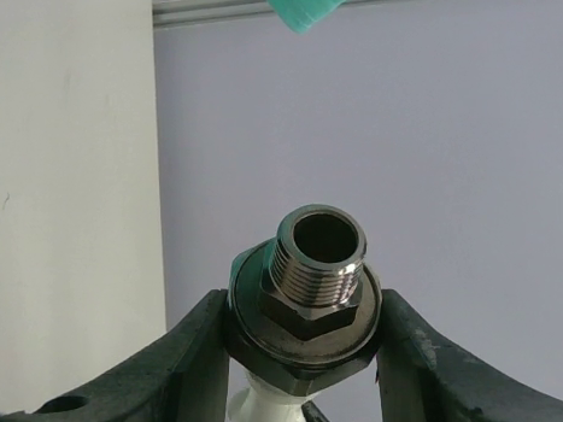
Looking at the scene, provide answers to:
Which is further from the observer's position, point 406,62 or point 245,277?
point 406,62

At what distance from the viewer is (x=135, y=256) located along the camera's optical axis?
71.9 centimetres

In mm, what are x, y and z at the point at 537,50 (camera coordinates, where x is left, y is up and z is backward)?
(-414, 261, -827)

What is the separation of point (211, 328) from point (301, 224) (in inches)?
1.21

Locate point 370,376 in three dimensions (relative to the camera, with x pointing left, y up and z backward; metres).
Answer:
(-0.139, -0.257, -0.789)

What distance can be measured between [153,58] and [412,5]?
434mm

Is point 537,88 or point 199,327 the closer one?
point 199,327

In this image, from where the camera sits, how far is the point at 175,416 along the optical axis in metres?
0.082

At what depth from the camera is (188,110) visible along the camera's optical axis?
0.895 m

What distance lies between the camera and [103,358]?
0.599m

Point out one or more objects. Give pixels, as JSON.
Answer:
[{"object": "fitting", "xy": [314, 261]}]

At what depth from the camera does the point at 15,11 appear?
50.3cm

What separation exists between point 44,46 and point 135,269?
300mm

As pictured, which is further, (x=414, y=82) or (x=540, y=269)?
(x=414, y=82)

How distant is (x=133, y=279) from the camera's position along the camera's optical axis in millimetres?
699

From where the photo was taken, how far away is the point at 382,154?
838 millimetres

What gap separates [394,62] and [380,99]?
0.068 metres

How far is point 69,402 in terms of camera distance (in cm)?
7.6
